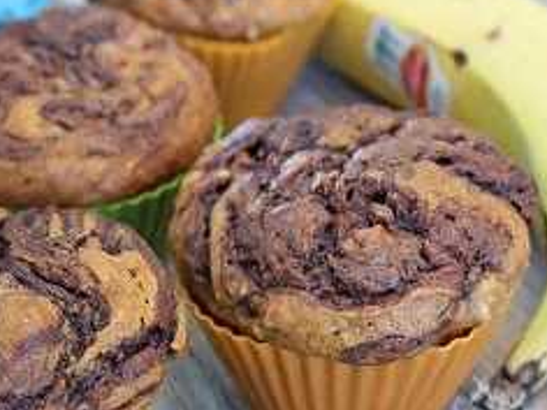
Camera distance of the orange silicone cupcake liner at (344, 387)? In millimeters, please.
424 mm

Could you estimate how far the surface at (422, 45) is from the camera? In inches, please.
20.5 in

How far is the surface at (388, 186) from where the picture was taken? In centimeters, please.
42.4 cm

